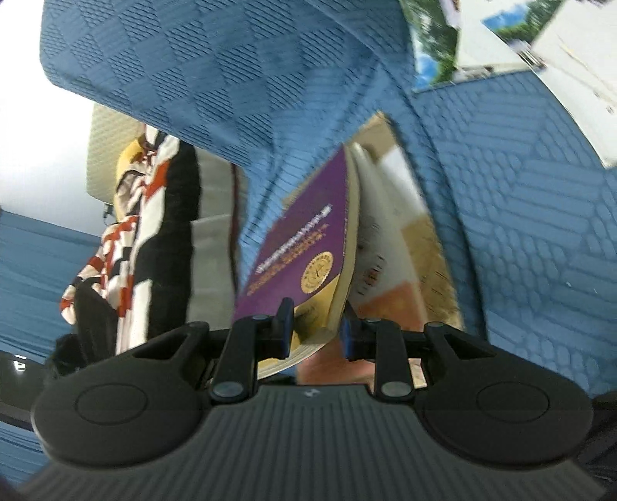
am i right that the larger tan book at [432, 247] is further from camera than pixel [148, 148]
No
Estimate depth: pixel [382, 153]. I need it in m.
About 0.266 meters
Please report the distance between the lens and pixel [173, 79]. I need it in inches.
About 14.0 inches
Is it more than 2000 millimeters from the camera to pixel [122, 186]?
No
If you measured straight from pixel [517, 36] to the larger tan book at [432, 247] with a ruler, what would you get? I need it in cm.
About 21.3 centimeters
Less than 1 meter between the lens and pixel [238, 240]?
Yes
